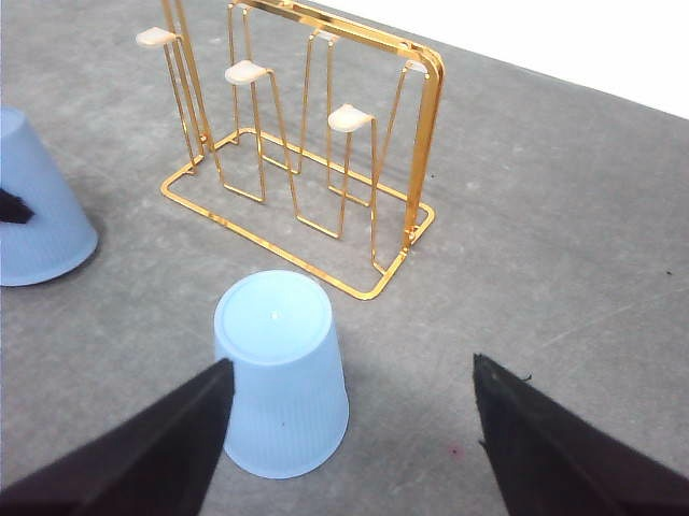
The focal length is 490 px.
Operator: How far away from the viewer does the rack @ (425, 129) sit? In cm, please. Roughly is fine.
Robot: 32cm.
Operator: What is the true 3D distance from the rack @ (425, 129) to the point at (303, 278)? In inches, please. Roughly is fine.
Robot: 6in.
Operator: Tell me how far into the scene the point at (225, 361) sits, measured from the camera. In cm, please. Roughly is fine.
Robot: 13cm.
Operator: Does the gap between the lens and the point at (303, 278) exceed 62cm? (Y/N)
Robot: N.
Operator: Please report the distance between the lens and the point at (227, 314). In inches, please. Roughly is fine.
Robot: 9in.
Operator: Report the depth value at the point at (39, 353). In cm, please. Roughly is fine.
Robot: 33cm.
